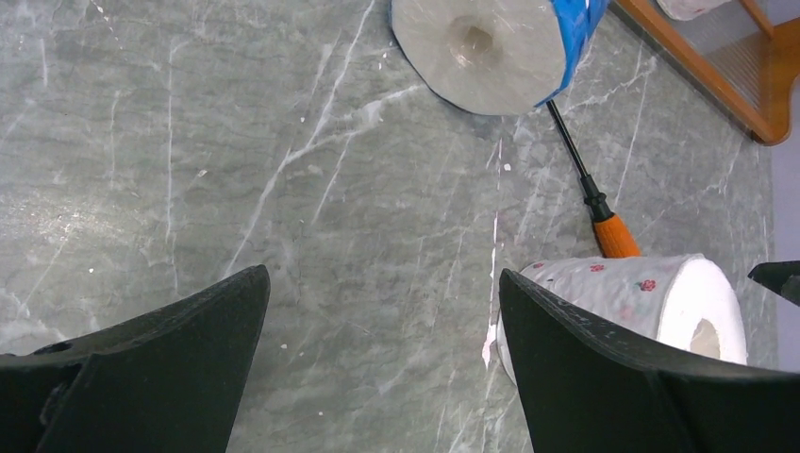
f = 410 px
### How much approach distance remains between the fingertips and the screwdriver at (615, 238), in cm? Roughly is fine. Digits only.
14

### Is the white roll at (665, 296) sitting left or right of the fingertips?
right

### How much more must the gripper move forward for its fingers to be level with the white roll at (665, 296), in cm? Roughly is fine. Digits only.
3

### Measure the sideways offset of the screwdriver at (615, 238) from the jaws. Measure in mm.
right: 196

